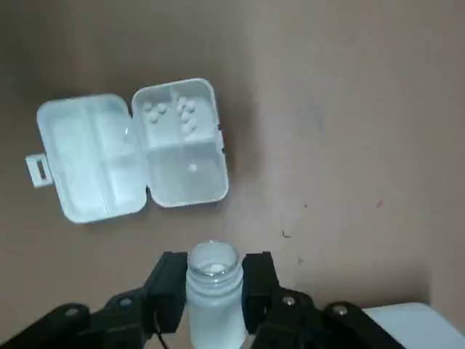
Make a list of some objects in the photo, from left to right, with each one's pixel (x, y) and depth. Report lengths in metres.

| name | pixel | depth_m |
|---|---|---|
| white plastic object | [101, 160] | 0.258 |
| white pill | [147, 106] | 0.251 |
| white pill | [152, 116] | 0.253 |
| white pill | [162, 108] | 0.252 |
| white pill | [184, 117] | 0.251 |
| white pill | [186, 129] | 0.253 |
| white pill | [190, 106] | 0.249 |
| white plastic object | [414, 326] | 0.274 |

